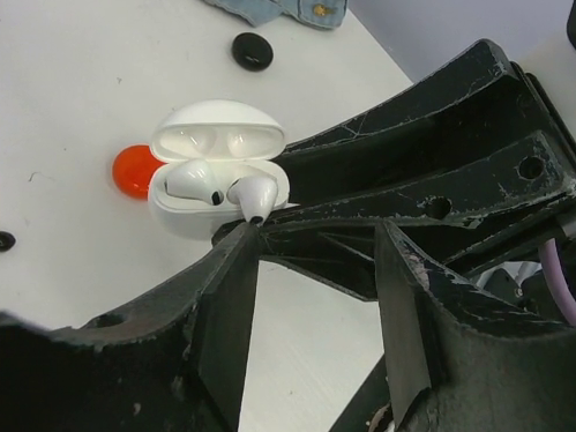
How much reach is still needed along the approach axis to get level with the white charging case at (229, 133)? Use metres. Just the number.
0.026
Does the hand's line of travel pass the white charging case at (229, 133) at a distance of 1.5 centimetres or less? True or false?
False
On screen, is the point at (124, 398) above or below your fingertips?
Below
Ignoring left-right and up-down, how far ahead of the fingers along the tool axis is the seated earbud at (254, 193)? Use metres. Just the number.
0.013
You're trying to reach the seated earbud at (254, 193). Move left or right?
left
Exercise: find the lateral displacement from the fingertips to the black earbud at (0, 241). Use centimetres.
left by 22.0
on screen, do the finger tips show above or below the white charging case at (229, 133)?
Below
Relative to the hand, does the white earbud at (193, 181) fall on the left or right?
left
